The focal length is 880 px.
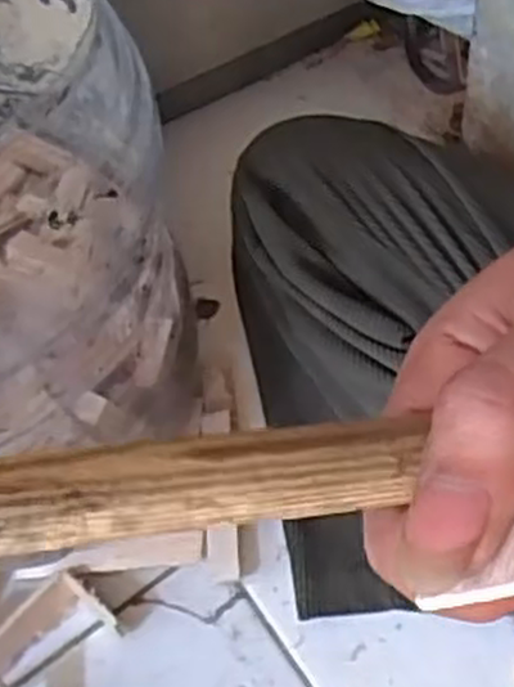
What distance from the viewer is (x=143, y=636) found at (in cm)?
54.4

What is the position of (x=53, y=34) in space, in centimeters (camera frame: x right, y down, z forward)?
(-11.2, -17.1, 48.9)

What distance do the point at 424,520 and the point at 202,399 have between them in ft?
1.486

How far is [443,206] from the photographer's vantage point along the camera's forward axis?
51.6 centimetres

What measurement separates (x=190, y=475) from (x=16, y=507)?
29 millimetres

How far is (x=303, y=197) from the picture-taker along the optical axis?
535 millimetres

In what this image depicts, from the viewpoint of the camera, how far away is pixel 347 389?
0.528 m

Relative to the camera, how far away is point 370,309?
0.507 m

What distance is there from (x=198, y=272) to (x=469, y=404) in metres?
0.521

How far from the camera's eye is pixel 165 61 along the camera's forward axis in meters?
0.687

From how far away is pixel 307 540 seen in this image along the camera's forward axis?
1.814ft

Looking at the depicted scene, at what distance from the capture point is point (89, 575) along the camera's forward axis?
0.557m

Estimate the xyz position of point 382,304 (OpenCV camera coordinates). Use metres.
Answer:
(0.073, -0.023, 0.510)

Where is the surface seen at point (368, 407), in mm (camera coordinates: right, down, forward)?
(66, 35, 522)

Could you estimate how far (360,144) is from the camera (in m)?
0.546
